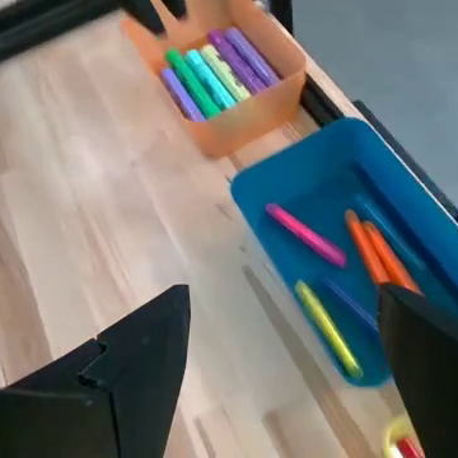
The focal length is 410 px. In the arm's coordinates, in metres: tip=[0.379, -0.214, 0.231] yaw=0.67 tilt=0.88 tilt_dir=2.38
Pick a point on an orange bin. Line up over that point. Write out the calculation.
Orange bin: at (260, 113)
Where the gripper would land: (311, 402)
Gap right in the picture ≈ -0.030 m
Gap up in the picture ≈ 0.247 m
Picture right, in the arm's axes = (cos(yaw), sin(yaw)) = (cos(0.67), sin(0.67)) = (0.784, 0.621)
Picture up, in the arm's axes = (-sin(yaw), cos(yaw)) = (-0.621, 0.784)
Move = gap right × picture right + gap up × picture up = -0.030 × (0.784, 0.621) + 0.247 × (-0.621, 0.784) = (-0.177, 0.175) m
New position = tip + move = (0.379, -0.214) + (-0.177, 0.175) = (0.202, -0.039) m
Length of the move = √((-0.177)² + 0.175²) = 0.249 m
Lined up to begin with (within 0.02 m)? 0.249 ≥ 0.02, so no
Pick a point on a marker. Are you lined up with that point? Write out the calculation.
Marker: at (218, 64)
Where the gripper would land: (311, 402)
Gap right in the picture ≈ -0.077 m
Gap up in the picture ≈ 0.338 m
Picture right, in the arm's axes = (cos(yaw), sin(yaw)) = (cos(0.67), sin(0.67)) = (0.784, 0.621)
Picture up, in the arm's axes = (-sin(yaw), cos(yaw)) = (-0.621, 0.784)
Move = gap right × picture right + gap up × picture up = -0.077 × (0.784, 0.621) + 0.338 × (-0.621, 0.784) = (-0.270, 0.217) m
New position = tip + move = (0.379, -0.214) + (-0.270, 0.217) = (0.109, 0.003) m
Length of the move = √((-0.270)² + 0.217²) = 0.346 m
Lined up (within 0.02 m)? 0.346 ≥ 0.02, so no
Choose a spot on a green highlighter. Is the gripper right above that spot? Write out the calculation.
Green highlighter: at (204, 106)
Where the gripper would land: (311, 402)
Gap right in the picture ≈ -0.092 m
Gap up in the picture ≈ 0.287 m
Picture right, in the arm's axes = (cos(yaw), sin(yaw)) = (cos(0.67), sin(0.67)) = (0.784, 0.621)
Picture up, in the arm's axes = (-sin(yaw), cos(yaw)) = (-0.621, 0.784)
Move = gap right × picture right + gap up × picture up = -0.092 × (0.784, 0.621) + 0.287 × (-0.621, 0.784) = (-0.250, 0.168) m
New position = tip + move = (0.379, -0.214) + (-0.250, 0.168) = (0.129, -0.046) m
Length of the move = √((-0.250)² + 0.168²) = 0.301 m
Lined up (within 0.02 m)? 0.301 ≥ 0.02, so no
